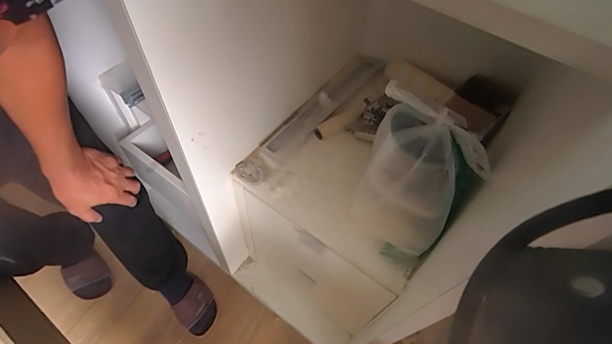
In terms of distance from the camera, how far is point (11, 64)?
13.60 inches

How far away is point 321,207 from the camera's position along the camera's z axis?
0.600 m

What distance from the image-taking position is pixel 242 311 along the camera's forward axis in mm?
949

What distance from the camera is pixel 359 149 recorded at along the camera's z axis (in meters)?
0.685

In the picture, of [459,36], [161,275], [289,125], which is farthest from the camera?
[161,275]

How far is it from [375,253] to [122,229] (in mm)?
525

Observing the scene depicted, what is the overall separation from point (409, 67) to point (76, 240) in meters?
0.958

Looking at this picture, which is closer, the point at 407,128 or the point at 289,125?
the point at 407,128

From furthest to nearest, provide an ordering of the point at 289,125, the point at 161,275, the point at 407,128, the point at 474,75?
the point at 161,275 > the point at 289,125 > the point at 474,75 > the point at 407,128

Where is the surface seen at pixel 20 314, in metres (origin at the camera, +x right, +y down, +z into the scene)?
(-0.555, 0.277, 0.643)

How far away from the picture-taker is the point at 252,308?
37.42 inches

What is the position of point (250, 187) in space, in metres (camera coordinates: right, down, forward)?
(-0.104, 0.028, 0.623)

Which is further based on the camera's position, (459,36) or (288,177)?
(288,177)

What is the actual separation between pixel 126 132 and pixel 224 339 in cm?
61.8

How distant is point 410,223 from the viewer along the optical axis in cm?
48.0

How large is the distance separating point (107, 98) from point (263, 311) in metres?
0.689

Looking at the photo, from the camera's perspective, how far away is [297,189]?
616 millimetres

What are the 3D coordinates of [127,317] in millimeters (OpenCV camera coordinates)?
(-490, 398, 905)

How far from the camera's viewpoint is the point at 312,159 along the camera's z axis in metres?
0.658

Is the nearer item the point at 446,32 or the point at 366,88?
the point at 446,32

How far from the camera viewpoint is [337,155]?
67.2 centimetres

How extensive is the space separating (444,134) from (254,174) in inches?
13.50

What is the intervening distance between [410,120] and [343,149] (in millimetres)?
236
